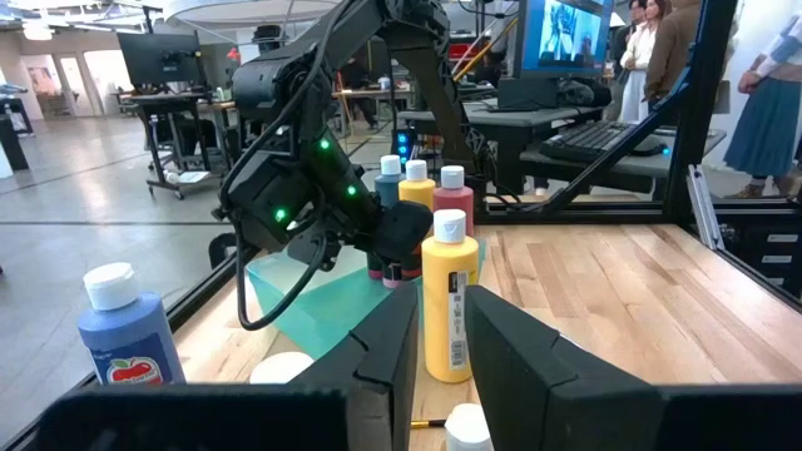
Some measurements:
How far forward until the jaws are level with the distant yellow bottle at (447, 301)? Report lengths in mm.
221 millimeters
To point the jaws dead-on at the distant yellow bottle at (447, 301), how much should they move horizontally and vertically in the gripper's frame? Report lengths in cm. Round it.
Right: 3 centimeters and down: 13 centimeters
